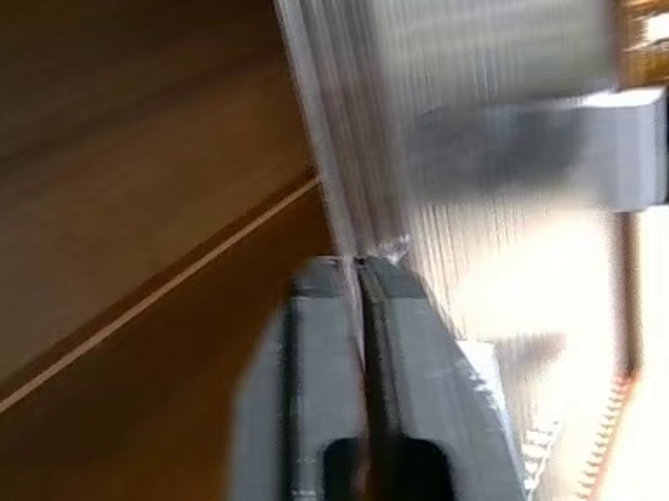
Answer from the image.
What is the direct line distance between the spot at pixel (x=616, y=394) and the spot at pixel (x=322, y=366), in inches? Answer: 14.7 inches
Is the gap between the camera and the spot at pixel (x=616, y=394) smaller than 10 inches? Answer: Nope
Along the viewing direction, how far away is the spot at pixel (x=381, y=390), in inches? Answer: 3.0 inches
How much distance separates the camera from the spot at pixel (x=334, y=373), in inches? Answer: 3.1 inches
